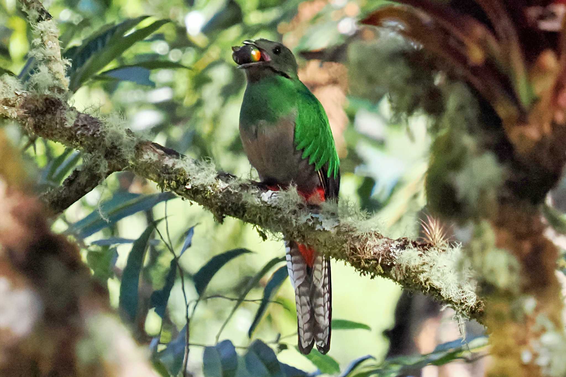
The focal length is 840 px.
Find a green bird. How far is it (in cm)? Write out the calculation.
Position in the image: (291, 161)
Endpoints: (268, 41), (327, 351)
Size in the image = sqrt((327 - 268)^2 + (351 - 41)^2) = 316 px
Physical size: about 36.9 cm
Distance = focal length * physical size / size in the image = 840 * 36.9 / 316 = 98.1 cm
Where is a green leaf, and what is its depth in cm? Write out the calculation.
Position in the image: (116, 211)
Endpoints: (65, 232), (170, 192)
Size in the image = sqrt((170 - 65)^2 + (232 - 192)^2) = 112 px
Physical size: about 12.9 cm
Distance = focal length * physical size / size in the image = 840 * 12.9 / 112 = 96.8 cm
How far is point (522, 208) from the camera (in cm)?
69.3
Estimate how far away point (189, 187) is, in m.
0.806
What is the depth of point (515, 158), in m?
0.694
